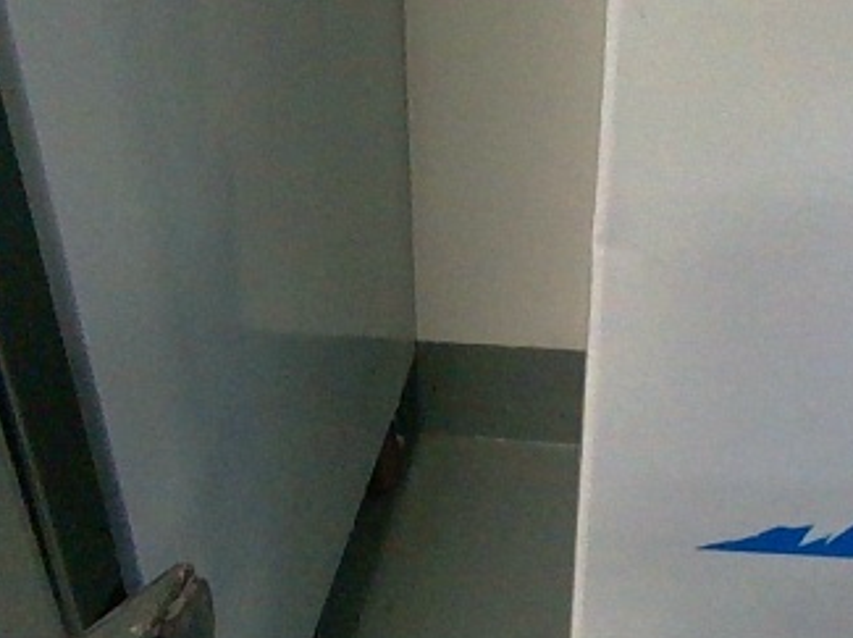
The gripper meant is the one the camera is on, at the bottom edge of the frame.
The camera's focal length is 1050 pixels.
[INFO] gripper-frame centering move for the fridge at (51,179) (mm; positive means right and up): -159, -37
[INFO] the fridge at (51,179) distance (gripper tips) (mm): 290
